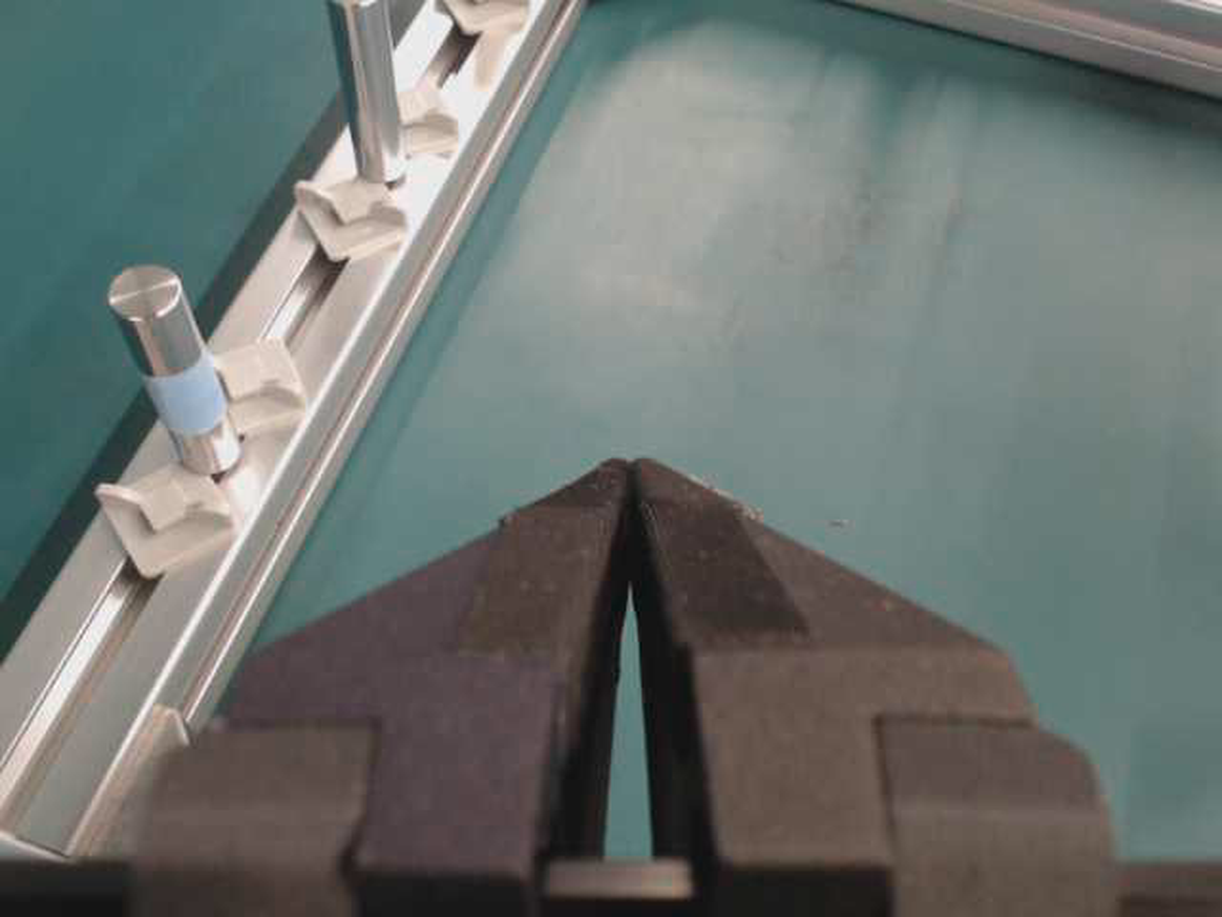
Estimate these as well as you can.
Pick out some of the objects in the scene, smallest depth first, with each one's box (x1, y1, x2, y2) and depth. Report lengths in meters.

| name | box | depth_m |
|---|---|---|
| silver metal cylinder | [109, 266, 241, 474] | 0.201 |
| silver aluminum rail | [0, 0, 584, 856] | 0.222 |
| beige plastic bracket | [95, 464, 235, 577] | 0.230 |
| beige plastic bracket | [214, 340, 307, 437] | 0.249 |
| silver metal cylinder | [327, 0, 405, 183] | 0.249 |
| beige plastic bracket | [294, 178, 407, 262] | 0.278 |
| beige plastic bracket | [399, 82, 460, 157] | 0.295 |

